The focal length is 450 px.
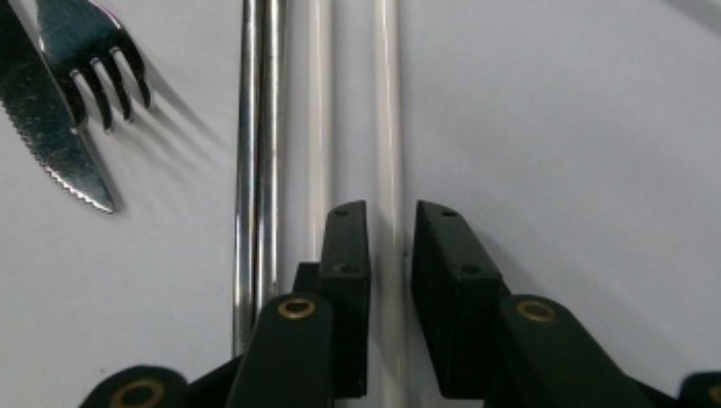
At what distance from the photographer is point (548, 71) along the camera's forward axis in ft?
0.411

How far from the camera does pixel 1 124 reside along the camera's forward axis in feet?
0.398

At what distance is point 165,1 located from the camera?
133 mm

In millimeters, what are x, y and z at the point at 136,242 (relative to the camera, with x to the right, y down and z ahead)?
(-57, 10, 111)

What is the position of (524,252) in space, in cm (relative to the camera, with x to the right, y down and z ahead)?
(4.0, 1.2, 11.1)

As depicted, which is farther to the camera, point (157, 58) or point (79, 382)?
point (157, 58)

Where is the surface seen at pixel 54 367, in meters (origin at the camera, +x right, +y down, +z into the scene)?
(-0.072, 0.039, 0.103)

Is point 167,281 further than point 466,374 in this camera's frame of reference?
Yes

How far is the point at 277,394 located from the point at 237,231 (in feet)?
0.223

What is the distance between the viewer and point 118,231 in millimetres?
112

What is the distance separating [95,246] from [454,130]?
97 millimetres

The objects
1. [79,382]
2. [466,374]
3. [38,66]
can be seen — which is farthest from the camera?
[38,66]

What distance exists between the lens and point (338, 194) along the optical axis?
115 millimetres

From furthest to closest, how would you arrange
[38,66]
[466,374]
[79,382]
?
[38,66] → [79,382] → [466,374]

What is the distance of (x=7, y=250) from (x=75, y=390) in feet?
0.134

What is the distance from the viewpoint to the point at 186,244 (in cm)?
11.1

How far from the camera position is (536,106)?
0.122 meters

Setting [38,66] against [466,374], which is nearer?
[466,374]

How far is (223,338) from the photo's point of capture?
10.5cm

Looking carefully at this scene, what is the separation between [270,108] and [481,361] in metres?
0.084

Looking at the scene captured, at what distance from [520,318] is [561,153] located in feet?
0.222

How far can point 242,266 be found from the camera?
0.359 ft
